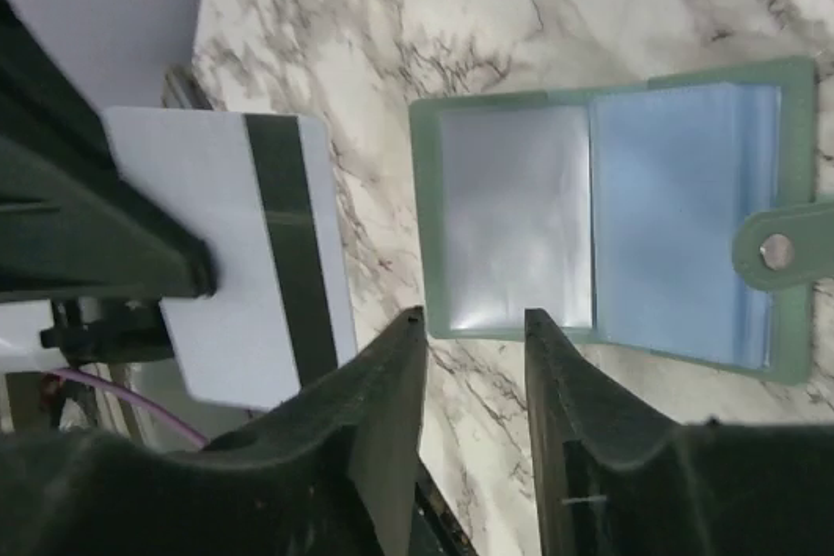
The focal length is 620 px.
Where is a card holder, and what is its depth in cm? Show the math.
Position in the image: (630, 209)
Endpoints: (619, 89), (648, 349)
Span in pixels = √((648 - 619)² + (349 - 89)²) = 262 px
Real span ≈ 9.8 cm
Depth = focal length × real span / span in pixels = 620 × 9.8 / 262 = 23.2 cm
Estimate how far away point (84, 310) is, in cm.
40.6
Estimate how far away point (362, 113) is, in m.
0.381
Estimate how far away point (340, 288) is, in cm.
14.8
